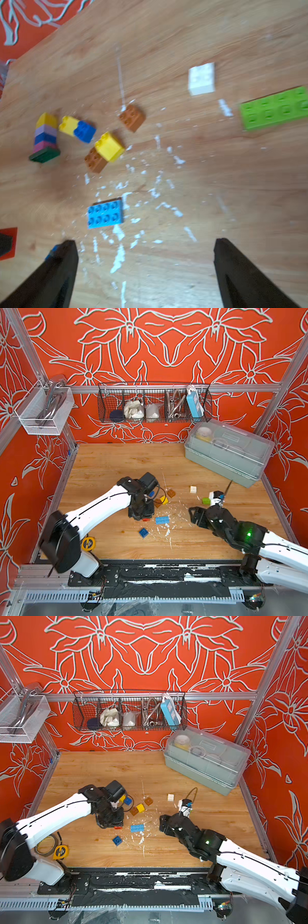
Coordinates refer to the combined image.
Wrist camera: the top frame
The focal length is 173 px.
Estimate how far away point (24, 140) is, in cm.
48.6
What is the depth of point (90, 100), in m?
0.384
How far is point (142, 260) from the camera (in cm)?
23.1
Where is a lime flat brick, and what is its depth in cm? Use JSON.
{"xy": [277, 107], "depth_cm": 19.3}
